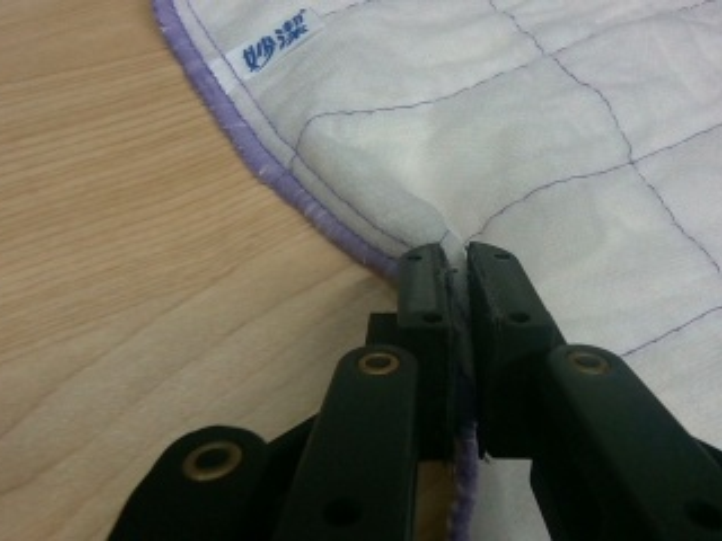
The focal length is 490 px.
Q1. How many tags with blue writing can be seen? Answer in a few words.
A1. Just one

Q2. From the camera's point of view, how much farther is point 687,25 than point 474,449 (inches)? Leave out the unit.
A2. 2.7

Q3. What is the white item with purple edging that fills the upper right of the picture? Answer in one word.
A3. Cloth

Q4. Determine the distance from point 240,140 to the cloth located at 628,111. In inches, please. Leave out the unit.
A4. 4.4

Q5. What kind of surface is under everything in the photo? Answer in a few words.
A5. A light wood-grain surface

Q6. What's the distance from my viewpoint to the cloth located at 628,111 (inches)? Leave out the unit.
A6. 5.3

